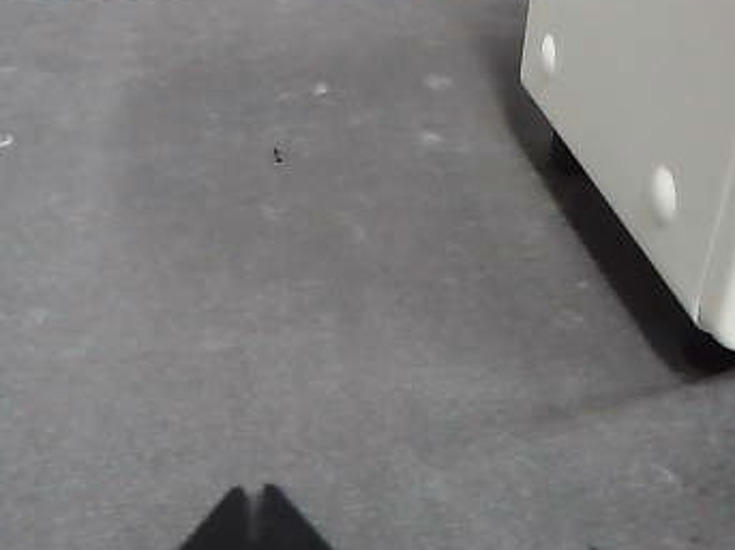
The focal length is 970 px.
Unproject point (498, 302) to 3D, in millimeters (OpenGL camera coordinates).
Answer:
(48, -10, -369)

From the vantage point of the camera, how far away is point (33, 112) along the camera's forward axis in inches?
20.18

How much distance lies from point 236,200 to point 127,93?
144 millimetres

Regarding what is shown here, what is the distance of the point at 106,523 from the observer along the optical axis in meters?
0.272

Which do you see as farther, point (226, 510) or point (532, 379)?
point (532, 379)

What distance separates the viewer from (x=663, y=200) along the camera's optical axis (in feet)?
1.061

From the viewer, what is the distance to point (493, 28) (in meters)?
0.621

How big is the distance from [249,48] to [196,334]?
296 mm

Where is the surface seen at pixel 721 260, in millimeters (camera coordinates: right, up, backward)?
(100, 4, -294)

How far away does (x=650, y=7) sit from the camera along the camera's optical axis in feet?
1.069

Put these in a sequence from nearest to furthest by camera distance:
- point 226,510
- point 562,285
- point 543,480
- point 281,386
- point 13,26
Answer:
point 226,510
point 543,480
point 281,386
point 562,285
point 13,26

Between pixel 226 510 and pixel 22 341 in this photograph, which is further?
pixel 22 341

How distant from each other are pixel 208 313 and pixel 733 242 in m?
0.178

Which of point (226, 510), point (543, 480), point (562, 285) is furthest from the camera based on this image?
point (562, 285)

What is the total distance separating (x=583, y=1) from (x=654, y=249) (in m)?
0.110

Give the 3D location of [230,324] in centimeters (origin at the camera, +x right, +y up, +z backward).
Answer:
(-5.0, -1.8, -35.3)

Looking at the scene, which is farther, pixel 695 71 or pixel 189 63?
pixel 189 63

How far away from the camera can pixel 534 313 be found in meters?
0.365

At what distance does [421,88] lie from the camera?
54.1 cm

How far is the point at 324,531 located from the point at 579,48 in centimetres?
21.9

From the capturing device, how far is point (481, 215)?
0.424m

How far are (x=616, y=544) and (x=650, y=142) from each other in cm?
13.2

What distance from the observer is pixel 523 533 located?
27.6cm
